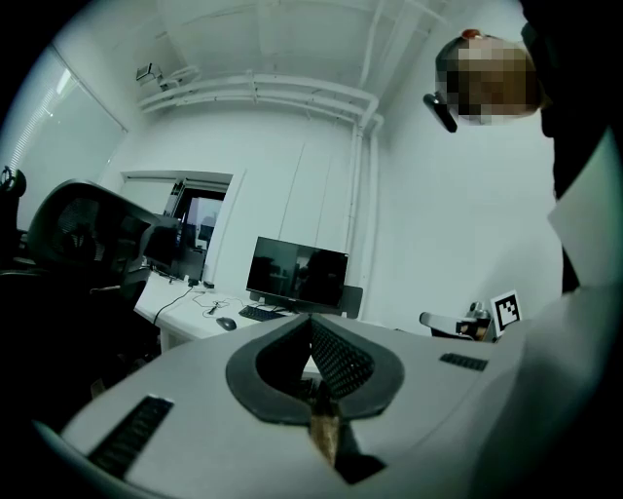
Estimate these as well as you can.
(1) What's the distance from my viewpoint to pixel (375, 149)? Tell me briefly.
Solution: 1.37 m.
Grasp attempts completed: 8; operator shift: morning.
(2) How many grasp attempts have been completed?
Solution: 8 grasp attempts
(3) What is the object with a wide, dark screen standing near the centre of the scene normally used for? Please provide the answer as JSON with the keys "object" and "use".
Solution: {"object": "monitor", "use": "displaying visual output from a computer"}
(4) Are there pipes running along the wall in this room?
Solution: Yes, there are.
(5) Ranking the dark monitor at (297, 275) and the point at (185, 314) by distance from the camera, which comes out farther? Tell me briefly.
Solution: Looks like the dark monitor.
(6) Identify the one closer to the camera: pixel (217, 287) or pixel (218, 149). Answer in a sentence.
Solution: Pixel (217, 287) is the nearer one.
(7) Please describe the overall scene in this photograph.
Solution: The photograph shows a white-walled office or workroom through a wide-angle lens, with computer equipment on a pale desk and a dark chair to the left. White pipes run along the upper walls, and a person whose face is pixelated appears at the upper right. Dark gripper jaws occupy the lower foreground.
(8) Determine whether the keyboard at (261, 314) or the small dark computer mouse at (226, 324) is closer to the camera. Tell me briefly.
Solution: The small dark computer mouse.
